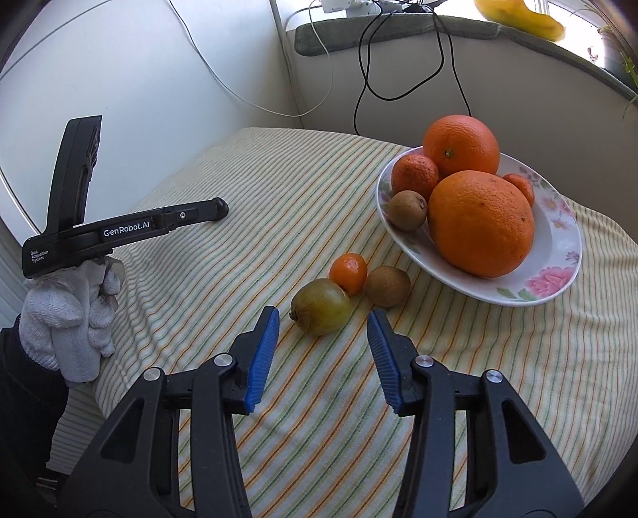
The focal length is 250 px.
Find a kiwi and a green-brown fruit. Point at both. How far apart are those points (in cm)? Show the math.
Kiwi: pixel (406, 207), depth ≈ 13.4 cm
Green-brown fruit: pixel (319, 308), depth ≈ 12.7 cm
Gap in the image plane ≈ 7.5 cm
Depth gap = 13.4 − 12.7 = 0.7 cm
Straight-line distance = √(gap in the image plane² + depth gap²) = √(7.5² + 0.7²) = 7.5 cm
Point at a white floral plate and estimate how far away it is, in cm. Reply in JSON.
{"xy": [526, 290], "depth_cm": 10.4}
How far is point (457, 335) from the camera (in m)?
0.12
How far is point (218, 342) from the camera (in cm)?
14.7
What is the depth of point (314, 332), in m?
0.13
